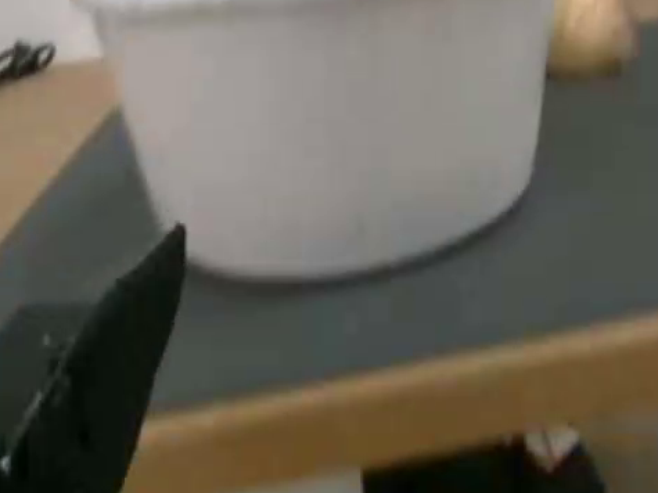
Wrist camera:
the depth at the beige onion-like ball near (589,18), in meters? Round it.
About 0.44 meters
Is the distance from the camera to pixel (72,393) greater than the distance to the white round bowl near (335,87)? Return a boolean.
False
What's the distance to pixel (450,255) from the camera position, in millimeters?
About 285 millimeters
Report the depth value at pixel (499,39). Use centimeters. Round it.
About 26 centimeters
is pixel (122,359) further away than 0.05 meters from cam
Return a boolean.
True
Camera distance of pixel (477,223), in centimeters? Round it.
About 29 centimeters
